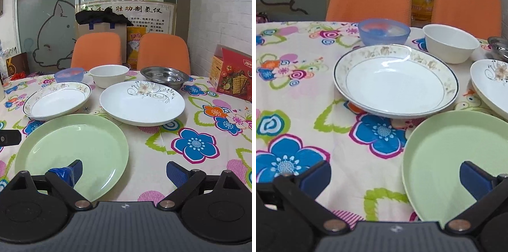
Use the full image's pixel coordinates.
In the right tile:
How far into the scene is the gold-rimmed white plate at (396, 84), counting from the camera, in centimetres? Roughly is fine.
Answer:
31cm.
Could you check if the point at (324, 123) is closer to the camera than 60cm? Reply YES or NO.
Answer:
YES.
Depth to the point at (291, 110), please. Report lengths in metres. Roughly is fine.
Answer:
0.26m.
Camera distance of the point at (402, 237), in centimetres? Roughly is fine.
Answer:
6cm.
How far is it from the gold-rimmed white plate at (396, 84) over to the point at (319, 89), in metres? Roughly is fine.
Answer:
0.11m.
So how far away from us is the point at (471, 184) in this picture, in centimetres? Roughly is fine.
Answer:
12cm.
